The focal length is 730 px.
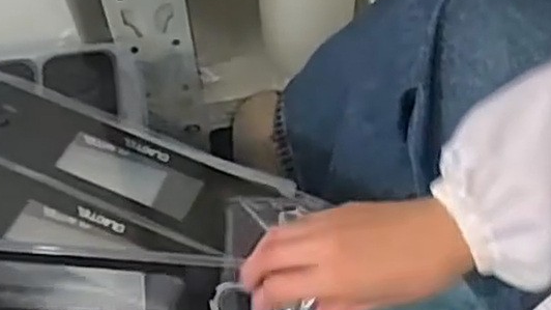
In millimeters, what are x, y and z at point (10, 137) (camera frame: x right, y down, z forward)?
(-222, -15, 623)

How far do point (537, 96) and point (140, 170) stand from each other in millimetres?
337

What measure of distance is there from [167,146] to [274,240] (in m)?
0.20

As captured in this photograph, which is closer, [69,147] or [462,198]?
[462,198]

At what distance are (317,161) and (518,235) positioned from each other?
1.143 feet

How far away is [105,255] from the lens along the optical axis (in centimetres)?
50.8

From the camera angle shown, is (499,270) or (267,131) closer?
(499,270)

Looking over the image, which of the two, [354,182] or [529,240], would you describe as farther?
[354,182]

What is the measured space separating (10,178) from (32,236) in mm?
54

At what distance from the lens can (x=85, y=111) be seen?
636 millimetres

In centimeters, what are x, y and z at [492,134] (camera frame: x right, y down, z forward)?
(12.2, -1.2, 40.4)

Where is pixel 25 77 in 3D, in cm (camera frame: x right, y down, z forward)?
(-22.5, -7.0, 66.8)

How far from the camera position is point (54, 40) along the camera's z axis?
28.56 inches

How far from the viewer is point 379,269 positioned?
0.42m

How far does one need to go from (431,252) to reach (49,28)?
46.2 cm

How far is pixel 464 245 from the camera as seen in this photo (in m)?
0.42

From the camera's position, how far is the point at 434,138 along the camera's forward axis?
53.0 cm

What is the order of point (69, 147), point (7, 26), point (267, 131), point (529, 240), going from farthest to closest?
point (267, 131), point (7, 26), point (69, 147), point (529, 240)

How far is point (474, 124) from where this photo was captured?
41.5 cm

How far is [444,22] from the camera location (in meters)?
0.51

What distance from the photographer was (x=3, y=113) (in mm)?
636

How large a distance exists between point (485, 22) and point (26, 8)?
428mm

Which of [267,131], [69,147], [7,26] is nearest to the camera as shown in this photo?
[69,147]
